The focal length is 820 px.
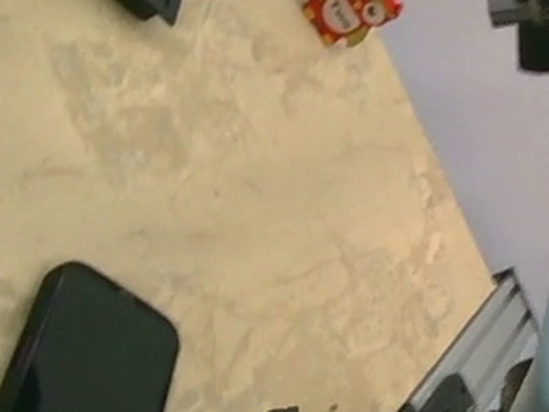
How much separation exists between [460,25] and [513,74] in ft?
0.22

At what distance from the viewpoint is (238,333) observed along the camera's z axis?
0.48m

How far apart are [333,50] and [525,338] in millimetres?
333

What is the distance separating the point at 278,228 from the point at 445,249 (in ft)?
0.74

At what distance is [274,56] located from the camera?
62.4cm

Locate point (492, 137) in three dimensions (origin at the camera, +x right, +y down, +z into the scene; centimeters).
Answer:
(20.7, -6.6, 76.4)

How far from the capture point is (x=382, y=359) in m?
0.59

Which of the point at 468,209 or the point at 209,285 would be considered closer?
the point at 209,285

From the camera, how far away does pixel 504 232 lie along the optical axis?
0.79 meters

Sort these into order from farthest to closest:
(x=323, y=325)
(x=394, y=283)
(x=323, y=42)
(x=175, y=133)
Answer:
(x=323, y=42), (x=394, y=283), (x=323, y=325), (x=175, y=133)

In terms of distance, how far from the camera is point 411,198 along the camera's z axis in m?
0.71

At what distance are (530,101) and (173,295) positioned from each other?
16.73 inches

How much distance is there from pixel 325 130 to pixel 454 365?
217mm

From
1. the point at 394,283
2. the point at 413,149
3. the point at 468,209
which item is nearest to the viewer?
the point at 394,283

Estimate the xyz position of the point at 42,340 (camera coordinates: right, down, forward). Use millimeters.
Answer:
(-97, 59, 381)

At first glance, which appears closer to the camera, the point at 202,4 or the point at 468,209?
the point at 202,4

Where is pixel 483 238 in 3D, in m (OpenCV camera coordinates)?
(0.208, 0.031, 0.800)

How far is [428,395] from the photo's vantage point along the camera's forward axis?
60.1 centimetres

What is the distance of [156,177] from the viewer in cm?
48.5

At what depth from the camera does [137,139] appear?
19.15 inches

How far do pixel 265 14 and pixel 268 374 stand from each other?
0.28m

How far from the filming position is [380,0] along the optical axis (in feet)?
2.13

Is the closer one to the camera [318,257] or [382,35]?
[318,257]
